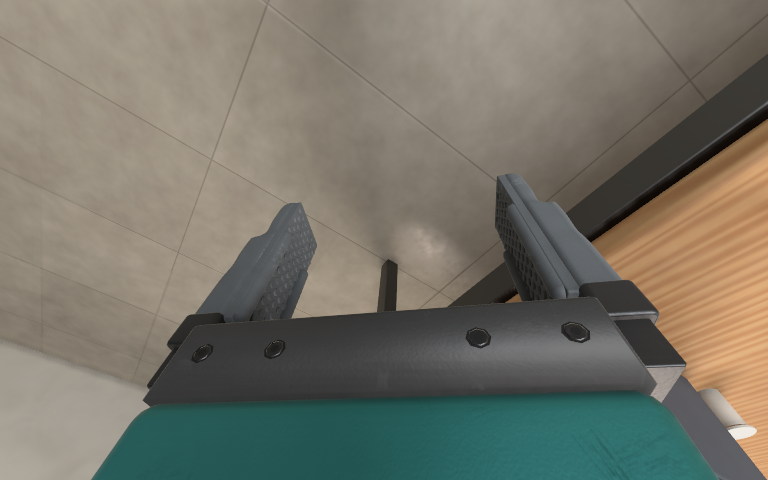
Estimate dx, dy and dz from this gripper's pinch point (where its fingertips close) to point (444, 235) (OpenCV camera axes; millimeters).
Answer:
(265, -7, 1197)

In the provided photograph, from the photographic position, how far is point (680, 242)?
43.3 cm

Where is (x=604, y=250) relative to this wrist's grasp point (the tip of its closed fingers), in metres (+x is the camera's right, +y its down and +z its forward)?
(0.334, 0.030, 0.311)

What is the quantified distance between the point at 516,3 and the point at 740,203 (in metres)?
0.800

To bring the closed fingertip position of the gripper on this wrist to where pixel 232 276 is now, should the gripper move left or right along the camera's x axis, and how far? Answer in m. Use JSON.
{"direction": "left", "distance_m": 0.062}

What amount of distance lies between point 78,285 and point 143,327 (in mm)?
412

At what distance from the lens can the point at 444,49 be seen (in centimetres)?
94.3

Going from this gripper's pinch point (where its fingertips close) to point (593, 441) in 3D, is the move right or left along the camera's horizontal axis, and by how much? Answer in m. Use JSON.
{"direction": "right", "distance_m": 0.022}

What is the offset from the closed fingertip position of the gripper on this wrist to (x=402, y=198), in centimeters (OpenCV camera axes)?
(7.0, -16.1, 110.2)

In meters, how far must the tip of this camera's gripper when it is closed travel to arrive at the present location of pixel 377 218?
1.170

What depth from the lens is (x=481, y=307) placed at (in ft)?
0.213

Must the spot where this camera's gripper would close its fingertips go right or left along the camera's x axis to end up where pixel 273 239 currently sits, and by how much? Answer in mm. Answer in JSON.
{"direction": "left", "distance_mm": 54}

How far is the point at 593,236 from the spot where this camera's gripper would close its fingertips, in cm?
53.6

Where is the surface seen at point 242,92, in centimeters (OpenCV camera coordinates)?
(-49.8, -51.9, 105.3)

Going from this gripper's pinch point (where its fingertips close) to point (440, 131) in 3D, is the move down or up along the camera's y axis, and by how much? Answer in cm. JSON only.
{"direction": "up", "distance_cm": 38.1}

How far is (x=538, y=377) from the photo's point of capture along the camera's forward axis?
0.051 metres

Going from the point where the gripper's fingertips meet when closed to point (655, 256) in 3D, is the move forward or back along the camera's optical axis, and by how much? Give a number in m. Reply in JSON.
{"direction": "forward", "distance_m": 0.297}

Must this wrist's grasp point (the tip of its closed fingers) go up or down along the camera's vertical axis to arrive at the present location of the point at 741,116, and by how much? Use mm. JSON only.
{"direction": "up", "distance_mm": 160}

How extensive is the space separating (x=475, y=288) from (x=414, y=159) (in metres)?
0.619

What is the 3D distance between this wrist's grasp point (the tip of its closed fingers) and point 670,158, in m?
0.564
